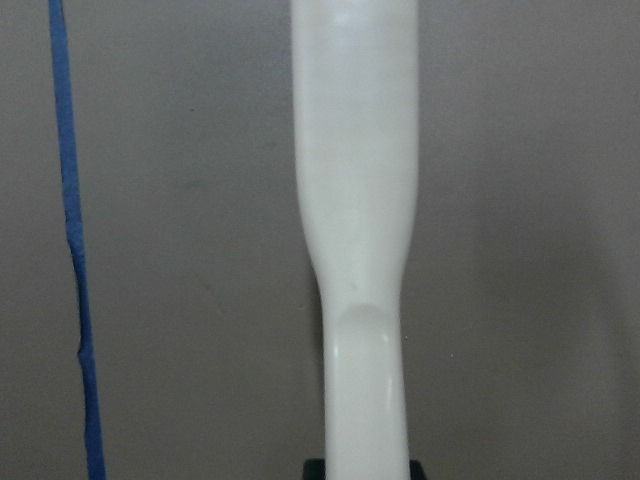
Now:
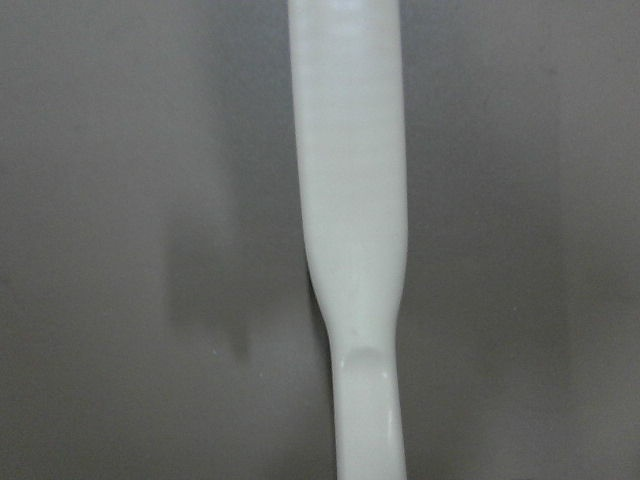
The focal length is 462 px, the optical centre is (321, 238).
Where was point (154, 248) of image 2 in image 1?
hidden
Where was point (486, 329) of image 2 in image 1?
out of view
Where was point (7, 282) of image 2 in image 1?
[216, 291]
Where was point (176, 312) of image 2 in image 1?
hidden
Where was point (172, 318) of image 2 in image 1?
hidden
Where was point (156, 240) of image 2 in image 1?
hidden
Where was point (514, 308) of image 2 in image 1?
out of view
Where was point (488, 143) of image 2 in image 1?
out of view
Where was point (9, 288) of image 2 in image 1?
[218, 297]
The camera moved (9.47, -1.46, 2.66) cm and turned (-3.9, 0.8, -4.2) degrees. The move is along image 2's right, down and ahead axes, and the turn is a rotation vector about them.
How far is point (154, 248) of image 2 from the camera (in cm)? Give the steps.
Match in image 1: hidden, so can't triangulate
Depth by eye ≈ 22.7 cm
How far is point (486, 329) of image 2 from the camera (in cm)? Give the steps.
Match in image 1: out of view, so can't triangulate
Depth by eye ≈ 22.1 cm
